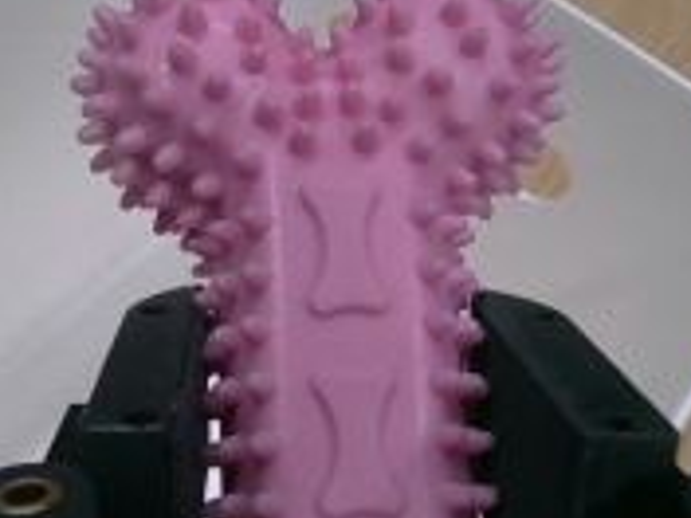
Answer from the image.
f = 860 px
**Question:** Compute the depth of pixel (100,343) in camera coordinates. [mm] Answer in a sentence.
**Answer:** It's roughly 295 mm from the lens.

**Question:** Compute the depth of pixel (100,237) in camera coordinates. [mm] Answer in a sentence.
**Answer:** It's roughly 295 mm from the lens.

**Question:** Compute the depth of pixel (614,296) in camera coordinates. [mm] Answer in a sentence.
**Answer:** It's roughly 239 mm from the lens.

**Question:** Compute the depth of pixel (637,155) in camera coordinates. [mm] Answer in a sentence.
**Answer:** It's roughly 211 mm from the lens.

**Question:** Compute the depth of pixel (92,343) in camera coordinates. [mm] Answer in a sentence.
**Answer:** It's roughly 295 mm from the lens.

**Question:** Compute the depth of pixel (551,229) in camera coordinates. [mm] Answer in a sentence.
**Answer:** It's roughly 249 mm from the lens.

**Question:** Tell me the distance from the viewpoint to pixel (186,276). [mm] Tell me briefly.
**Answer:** Close to 313 mm.

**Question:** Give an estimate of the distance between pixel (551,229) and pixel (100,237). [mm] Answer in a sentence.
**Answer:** They're about 151 mm apart.

